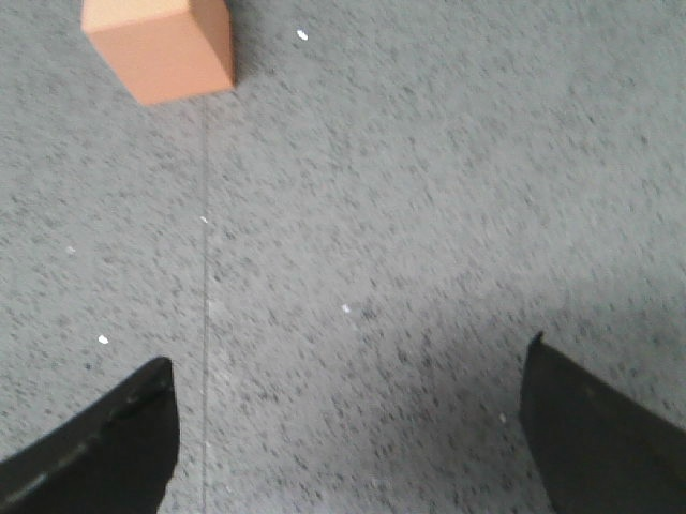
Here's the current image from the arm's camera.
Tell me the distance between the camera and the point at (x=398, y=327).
Measured from the camera, the point at (x=398, y=327) is 25.8 cm away.
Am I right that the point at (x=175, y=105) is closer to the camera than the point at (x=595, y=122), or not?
no
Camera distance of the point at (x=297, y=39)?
The point at (x=297, y=39) has a depth from the camera of 33.7 cm.
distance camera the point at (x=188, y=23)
The camera is separated from the point at (x=188, y=23) by 27.9 cm.
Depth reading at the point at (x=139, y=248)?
Relative to the camera, the point at (x=139, y=248) sits at a depth of 29.5 cm.
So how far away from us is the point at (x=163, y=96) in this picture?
The range from the camera to the point at (x=163, y=96) is 32.8 cm.
